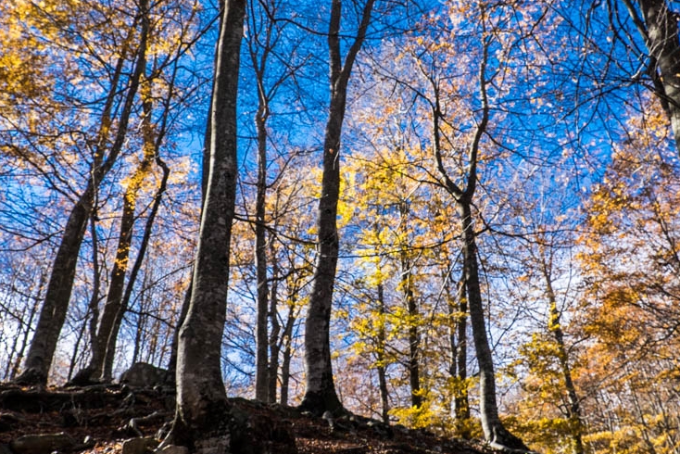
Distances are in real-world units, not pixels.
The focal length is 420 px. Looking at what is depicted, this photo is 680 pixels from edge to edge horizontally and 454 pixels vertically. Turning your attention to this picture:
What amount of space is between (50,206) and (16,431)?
8276 mm

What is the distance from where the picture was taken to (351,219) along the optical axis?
11736 millimetres

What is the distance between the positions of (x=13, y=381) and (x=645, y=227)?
14.1 m

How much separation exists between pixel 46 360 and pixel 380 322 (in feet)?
19.9

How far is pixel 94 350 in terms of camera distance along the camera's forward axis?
31.4ft

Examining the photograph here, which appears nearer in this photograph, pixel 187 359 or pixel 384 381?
pixel 187 359

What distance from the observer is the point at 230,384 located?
23.7m

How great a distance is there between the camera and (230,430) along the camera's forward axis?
11.6 ft

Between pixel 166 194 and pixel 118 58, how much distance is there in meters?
3.48

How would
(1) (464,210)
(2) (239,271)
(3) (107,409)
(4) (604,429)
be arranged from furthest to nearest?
(4) (604,429)
(2) (239,271)
(1) (464,210)
(3) (107,409)

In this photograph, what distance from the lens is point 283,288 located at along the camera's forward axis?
517 inches

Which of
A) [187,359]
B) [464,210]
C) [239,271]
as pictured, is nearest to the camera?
[187,359]

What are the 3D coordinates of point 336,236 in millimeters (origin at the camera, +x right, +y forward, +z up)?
(-16, 7033, -142)

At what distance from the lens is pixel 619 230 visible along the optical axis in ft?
36.7

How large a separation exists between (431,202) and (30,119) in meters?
8.53

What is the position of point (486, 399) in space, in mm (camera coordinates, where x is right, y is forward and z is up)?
(2737, 7761, -3157)

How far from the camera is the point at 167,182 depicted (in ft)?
35.5

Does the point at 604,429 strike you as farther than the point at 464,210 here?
Yes

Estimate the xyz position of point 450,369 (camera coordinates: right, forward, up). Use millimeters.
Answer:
(3487, 13094, -4360)

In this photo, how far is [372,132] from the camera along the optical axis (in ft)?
37.5

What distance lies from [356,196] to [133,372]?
649cm

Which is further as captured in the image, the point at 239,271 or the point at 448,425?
the point at 239,271

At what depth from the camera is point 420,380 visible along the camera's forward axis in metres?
12.5
